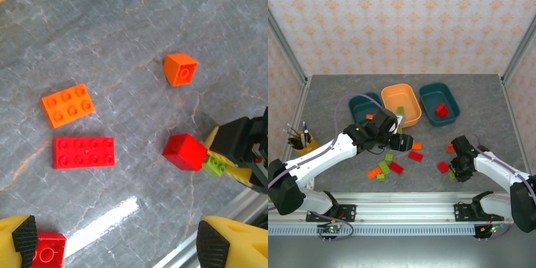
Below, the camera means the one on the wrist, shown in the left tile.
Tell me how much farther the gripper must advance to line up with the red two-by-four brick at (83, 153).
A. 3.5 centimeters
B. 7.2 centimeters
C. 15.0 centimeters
C
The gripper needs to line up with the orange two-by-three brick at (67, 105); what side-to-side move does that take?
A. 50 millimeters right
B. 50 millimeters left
B
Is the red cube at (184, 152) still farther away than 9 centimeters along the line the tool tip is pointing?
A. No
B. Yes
B
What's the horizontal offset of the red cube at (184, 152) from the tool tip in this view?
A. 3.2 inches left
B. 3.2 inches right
B
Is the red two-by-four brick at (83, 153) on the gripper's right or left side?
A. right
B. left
B
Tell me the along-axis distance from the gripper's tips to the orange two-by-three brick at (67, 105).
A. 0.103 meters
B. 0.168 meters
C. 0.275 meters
B
